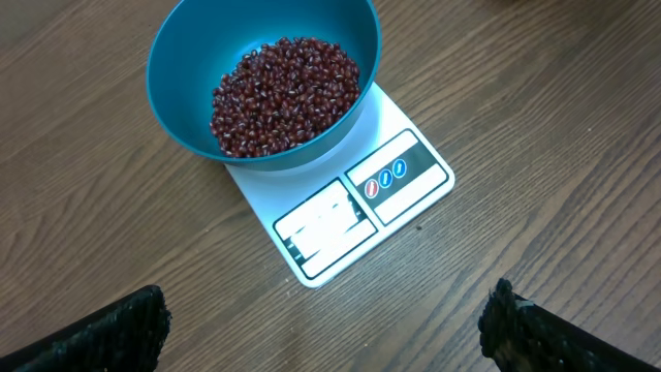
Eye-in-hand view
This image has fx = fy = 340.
larger camera distance the scale near (398, 177) or point (380, 18): Point (380, 18)
depth order point (514, 110) vs point (551, 261) - farther: Point (514, 110)
point (136, 273) depth from viewpoint: 0.30 metres
point (394, 115) distance from lens: 0.29 metres
camera range to point (563, 53): 0.31 metres
point (604, 229) distance from viewpoint: 0.26 metres
true distance point (136, 273) to the scale near (398, 177): 0.24 metres
